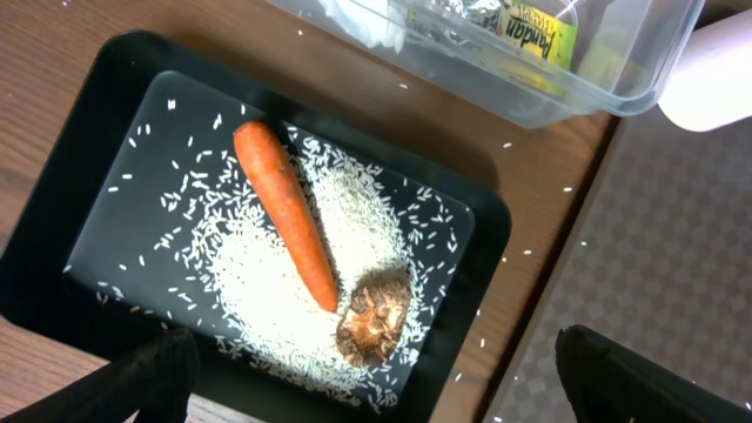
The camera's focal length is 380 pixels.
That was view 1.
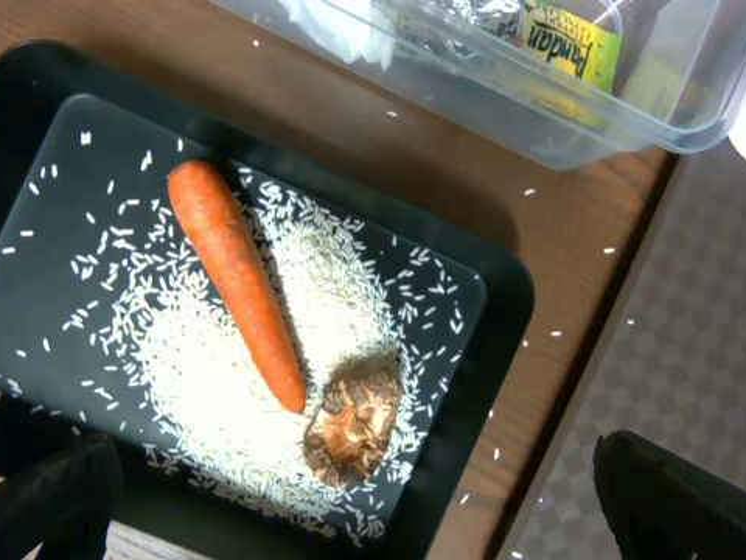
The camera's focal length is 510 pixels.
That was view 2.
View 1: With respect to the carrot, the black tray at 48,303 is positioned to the left in the frame.
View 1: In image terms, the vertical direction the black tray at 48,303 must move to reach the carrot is up.
